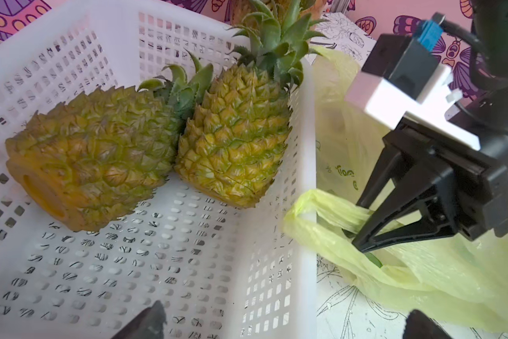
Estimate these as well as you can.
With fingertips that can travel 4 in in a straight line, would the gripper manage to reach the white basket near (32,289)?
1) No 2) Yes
1

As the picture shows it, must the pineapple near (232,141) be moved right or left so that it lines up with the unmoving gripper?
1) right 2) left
1

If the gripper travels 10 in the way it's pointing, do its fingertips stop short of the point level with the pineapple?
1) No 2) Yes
1

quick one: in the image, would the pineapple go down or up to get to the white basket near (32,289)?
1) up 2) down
2

